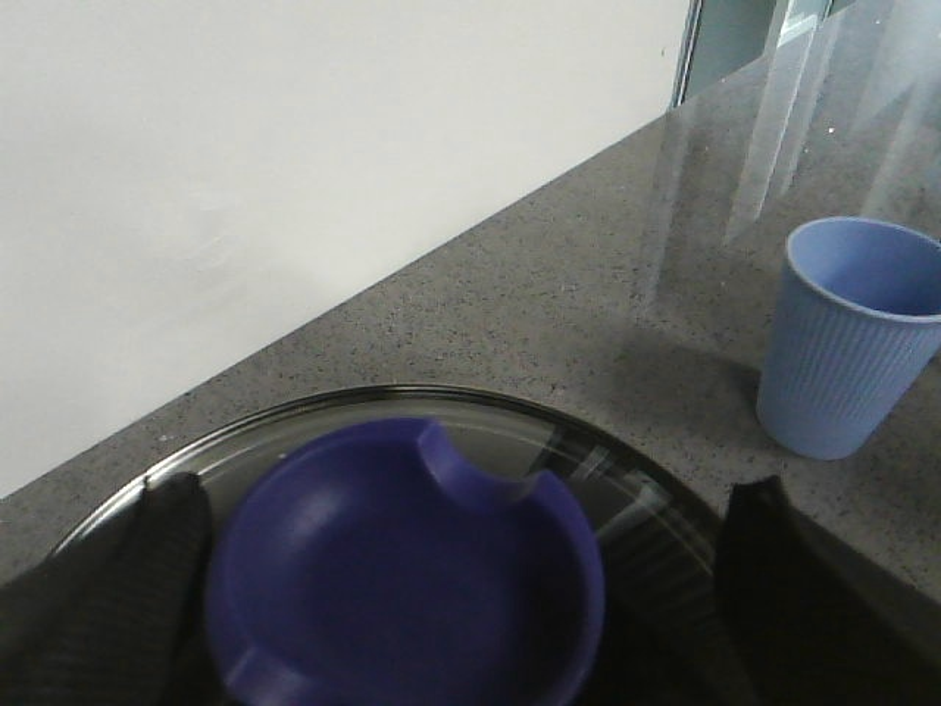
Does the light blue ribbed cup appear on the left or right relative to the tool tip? Right.
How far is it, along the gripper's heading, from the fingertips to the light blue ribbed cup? About 199 millimetres.
